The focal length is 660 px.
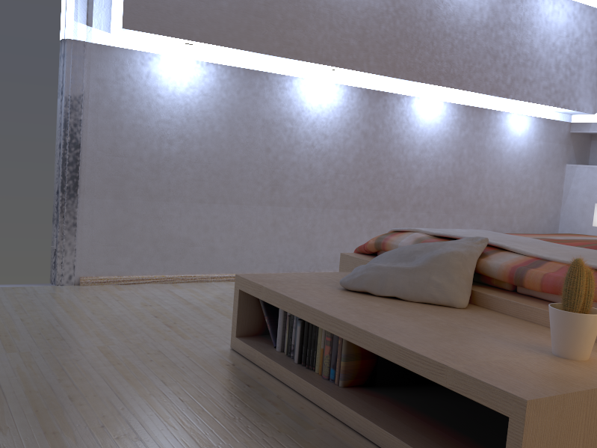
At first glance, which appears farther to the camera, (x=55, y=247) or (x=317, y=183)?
(x=317, y=183)

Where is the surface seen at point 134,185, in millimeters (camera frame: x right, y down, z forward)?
(-922, -215, 3796)

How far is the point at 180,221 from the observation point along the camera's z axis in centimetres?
396

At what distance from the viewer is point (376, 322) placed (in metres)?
2.00

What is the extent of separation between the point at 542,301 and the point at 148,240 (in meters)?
2.35

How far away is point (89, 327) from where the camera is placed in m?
2.87

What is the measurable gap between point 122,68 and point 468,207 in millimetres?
2783

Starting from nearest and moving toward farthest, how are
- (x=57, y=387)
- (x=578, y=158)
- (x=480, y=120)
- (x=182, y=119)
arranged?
(x=57, y=387) → (x=182, y=119) → (x=480, y=120) → (x=578, y=158)

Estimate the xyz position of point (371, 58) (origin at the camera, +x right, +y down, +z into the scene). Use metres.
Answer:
(0.47, -1.05, 4.22)

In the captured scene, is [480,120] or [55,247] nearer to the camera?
[55,247]

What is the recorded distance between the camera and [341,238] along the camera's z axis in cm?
454

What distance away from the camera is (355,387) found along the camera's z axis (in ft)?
7.07

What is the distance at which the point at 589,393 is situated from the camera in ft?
4.91

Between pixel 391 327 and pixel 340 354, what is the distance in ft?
0.89

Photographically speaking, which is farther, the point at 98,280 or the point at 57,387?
the point at 98,280

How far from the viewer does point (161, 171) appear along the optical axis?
12.7 feet

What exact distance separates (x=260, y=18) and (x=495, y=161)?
2.34m

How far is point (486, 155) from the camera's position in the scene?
5129 mm

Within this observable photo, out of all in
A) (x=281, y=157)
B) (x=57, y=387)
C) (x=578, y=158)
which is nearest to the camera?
(x=57, y=387)

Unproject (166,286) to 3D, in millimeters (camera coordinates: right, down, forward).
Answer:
(-758, 361, 3841)

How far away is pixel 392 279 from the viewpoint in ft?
7.90

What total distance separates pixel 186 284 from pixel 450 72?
90.5 inches

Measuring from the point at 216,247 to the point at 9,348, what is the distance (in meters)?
1.71
